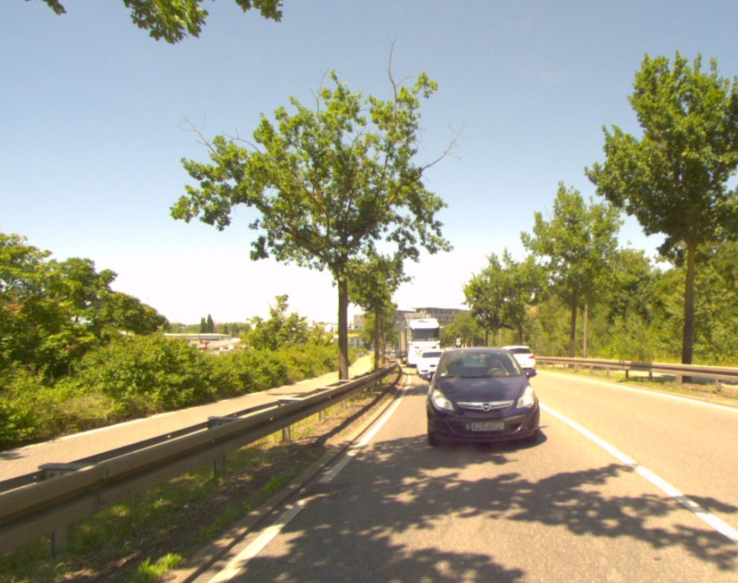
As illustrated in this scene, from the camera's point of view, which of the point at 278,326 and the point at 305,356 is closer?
the point at 305,356

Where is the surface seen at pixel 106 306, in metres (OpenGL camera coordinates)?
(-8.62, -0.69, -19.46)

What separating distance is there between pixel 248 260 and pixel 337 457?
7946mm

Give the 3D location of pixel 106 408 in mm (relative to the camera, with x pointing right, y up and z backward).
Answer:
(-4510, -2173, -9878)

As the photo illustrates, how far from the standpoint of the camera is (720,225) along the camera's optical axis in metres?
12.4

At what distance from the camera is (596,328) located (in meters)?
48.6

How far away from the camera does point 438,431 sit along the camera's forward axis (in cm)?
646

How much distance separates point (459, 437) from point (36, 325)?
9.83 metres

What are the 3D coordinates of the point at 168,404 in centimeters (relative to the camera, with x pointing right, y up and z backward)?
(-411, -249, -1153)

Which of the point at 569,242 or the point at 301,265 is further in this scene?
the point at 569,242

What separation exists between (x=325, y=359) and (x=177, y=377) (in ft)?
55.8

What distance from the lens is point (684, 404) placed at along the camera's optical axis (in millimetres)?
10157

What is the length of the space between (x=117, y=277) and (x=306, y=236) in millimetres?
10712

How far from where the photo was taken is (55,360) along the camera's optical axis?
11.1 metres

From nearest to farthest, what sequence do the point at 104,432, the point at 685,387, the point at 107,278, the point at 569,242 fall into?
the point at 104,432, the point at 685,387, the point at 107,278, the point at 569,242

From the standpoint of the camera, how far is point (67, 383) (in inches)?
440

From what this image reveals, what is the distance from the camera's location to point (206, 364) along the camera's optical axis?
44.9ft

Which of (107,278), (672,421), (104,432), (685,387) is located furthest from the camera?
(107,278)

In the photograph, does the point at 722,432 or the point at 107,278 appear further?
the point at 107,278

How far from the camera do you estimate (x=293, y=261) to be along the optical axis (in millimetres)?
17587

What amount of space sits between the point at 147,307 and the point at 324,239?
10244 millimetres

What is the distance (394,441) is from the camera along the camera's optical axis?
337 inches

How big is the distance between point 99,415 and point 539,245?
22700mm
